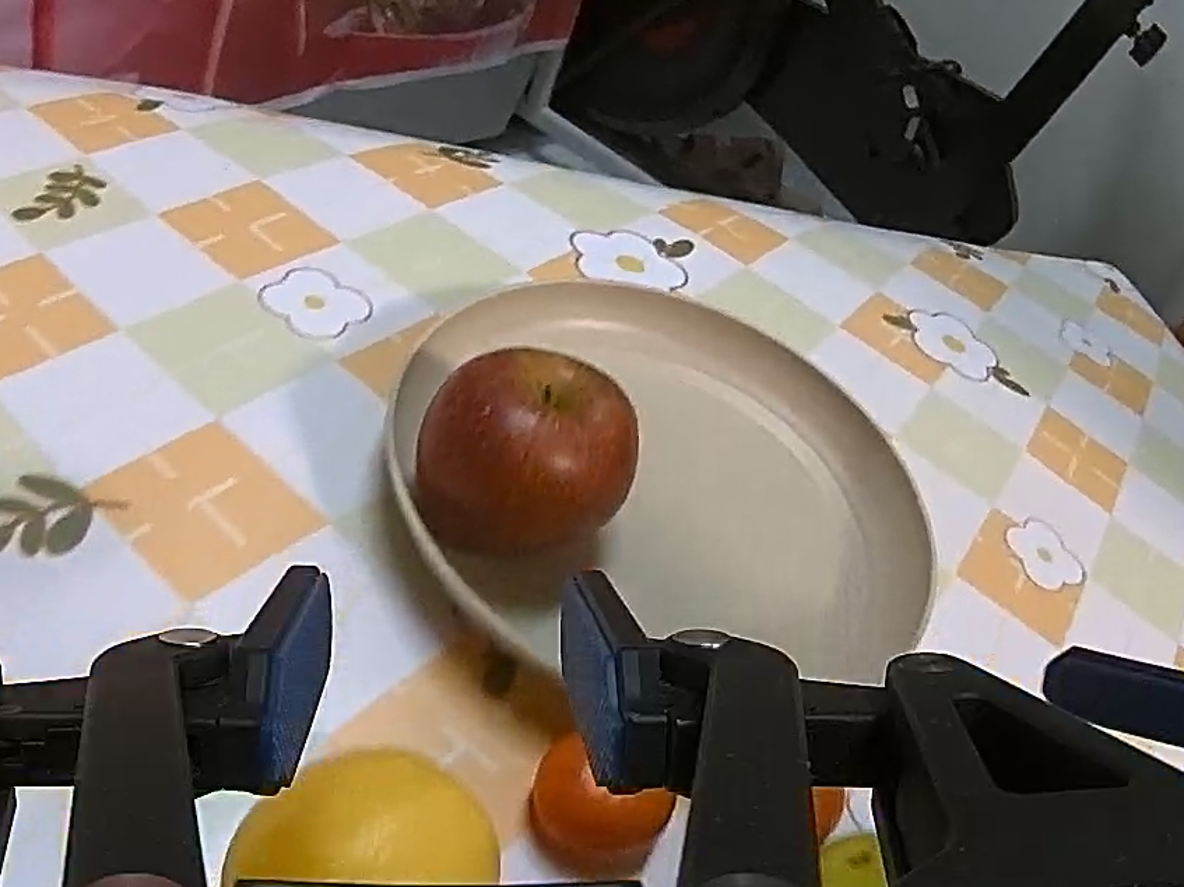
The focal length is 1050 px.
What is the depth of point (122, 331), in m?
0.364
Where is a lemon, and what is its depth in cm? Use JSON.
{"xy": [364, 817], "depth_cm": 19.9}
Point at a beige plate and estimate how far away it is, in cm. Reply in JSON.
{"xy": [776, 521], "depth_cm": 35.9}
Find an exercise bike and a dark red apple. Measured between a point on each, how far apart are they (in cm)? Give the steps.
Exercise bike: pixel (698, 23), depth ≈ 136.0 cm
Dark red apple: pixel (527, 451), depth ≈ 28.7 cm
Offset in the image plane ≈ 57.7 cm
Depth offset = 136.0 − 28.7 = 107.3 cm
Total distance = √(offset in the image plane² + depth offset²) = √(57.7² + 107.3²) = 121.8 cm
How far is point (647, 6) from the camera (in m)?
1.393
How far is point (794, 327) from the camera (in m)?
0.468
